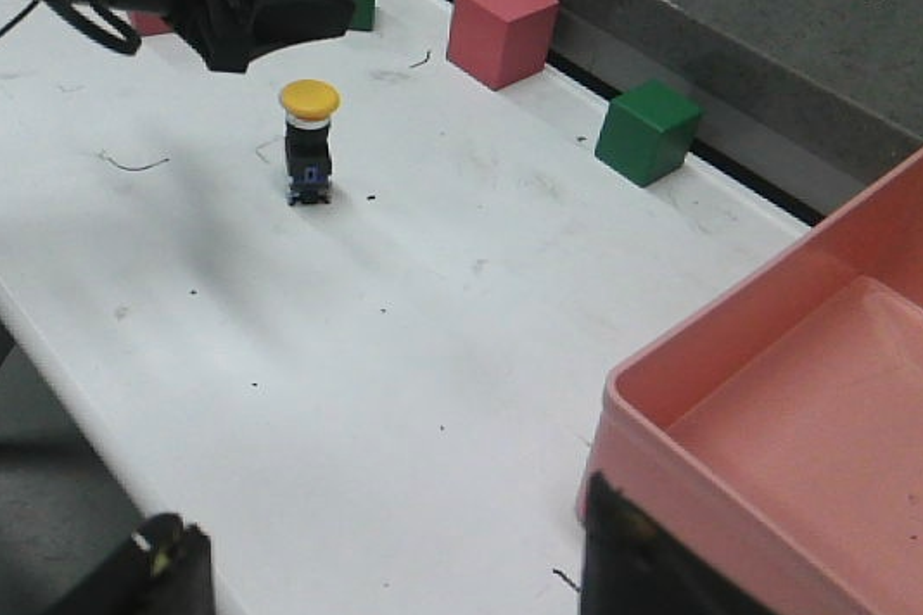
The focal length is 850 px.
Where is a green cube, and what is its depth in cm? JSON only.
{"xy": [650, 123], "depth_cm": 59.5}
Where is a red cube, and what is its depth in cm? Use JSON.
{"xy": [502, 26], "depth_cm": 65.6}
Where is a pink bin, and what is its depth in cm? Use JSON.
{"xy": [766, 432], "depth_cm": 48.0}
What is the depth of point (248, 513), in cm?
42.9
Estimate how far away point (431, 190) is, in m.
0.61
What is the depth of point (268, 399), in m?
0.48
